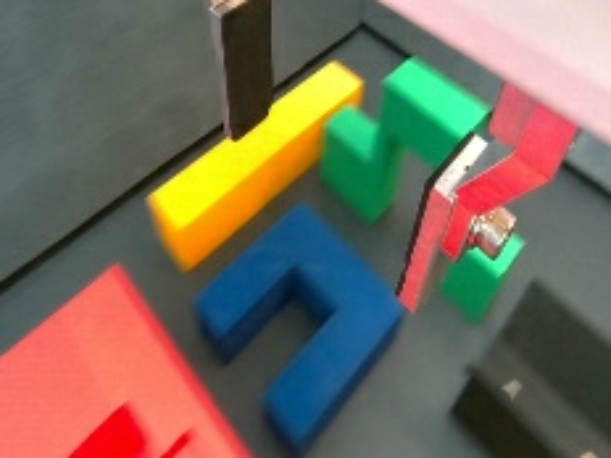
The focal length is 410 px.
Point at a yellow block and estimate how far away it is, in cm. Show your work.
Position in the image: (212, 198)
Edge pixels: (161, 241), (355, 75)
Size in pixels = √((355 - 161)² + (241 - 75)²) = 255 px
Actual size ≈ 20.4 cm
Distance from the camera = focal length × actual size / size in pixels = 410 × 20.4 / 255 = 32.8 cm
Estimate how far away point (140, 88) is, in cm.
34.6
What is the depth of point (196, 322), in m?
0.30
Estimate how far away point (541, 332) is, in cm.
27.3
